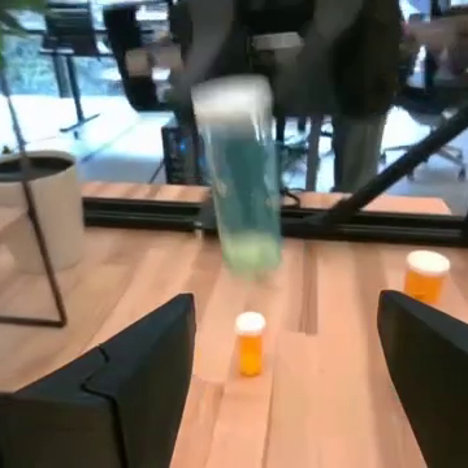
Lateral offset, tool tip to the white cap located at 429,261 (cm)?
Right by 19.4 centimetres
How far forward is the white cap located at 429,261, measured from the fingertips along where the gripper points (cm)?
Roughly 33.9 centimetres
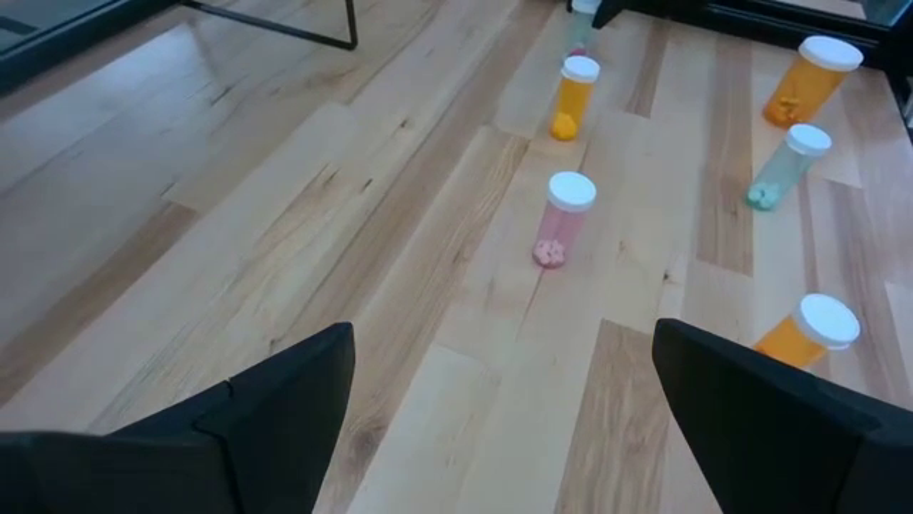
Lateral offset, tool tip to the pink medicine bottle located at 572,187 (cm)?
Right by 5.2 centimetres
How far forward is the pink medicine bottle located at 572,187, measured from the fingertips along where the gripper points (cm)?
Roughly 16.0 centimetres
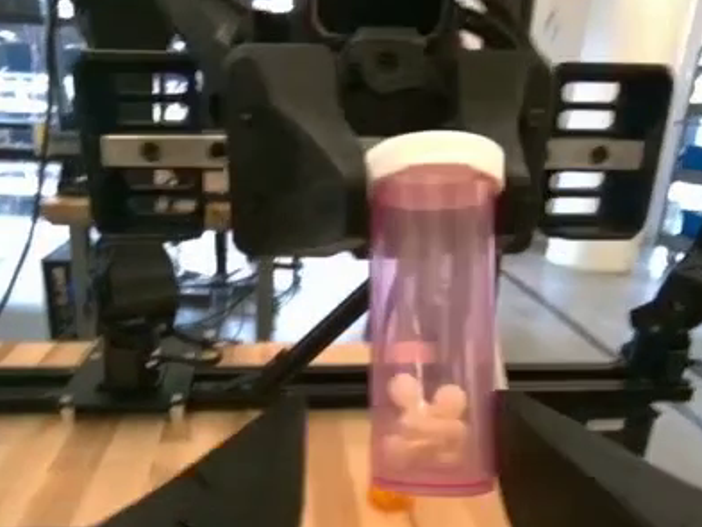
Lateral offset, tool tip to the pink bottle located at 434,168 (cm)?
Right by 0.6 centimetres
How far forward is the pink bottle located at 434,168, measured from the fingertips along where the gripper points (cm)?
Roughly 0.8 centimetres
